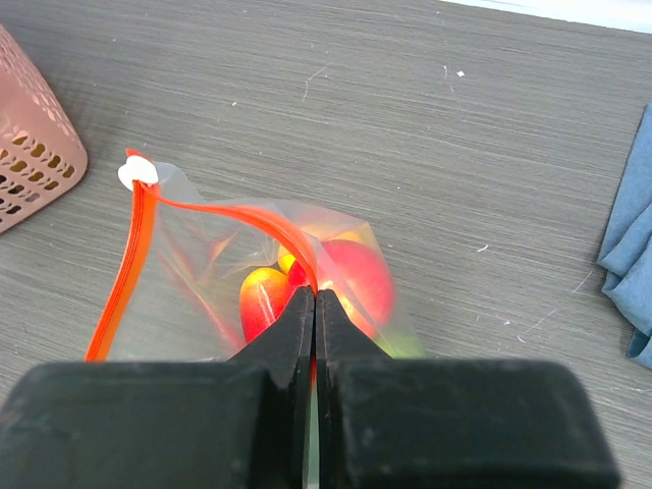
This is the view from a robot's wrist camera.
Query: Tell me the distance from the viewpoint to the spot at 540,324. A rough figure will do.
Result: 36 centimeters
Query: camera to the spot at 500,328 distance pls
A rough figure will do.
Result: 36 centimeters
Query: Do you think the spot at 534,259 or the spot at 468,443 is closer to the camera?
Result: the spot at 468,443
